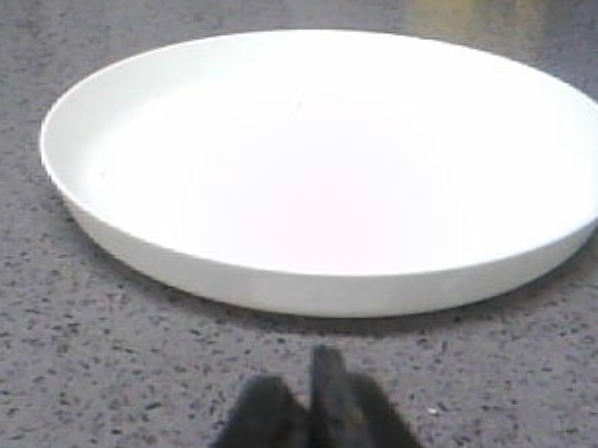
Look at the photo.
depth from camera for the white plate near (334, 166)

Approx. 12.9 in.

Roughly how far is the point at (0, 174) from the point at (559, 348) in the actual scene?

Approx. 7.3 in.

Report the depth value at the point at (583, 164).

Approx. 12.4 in.

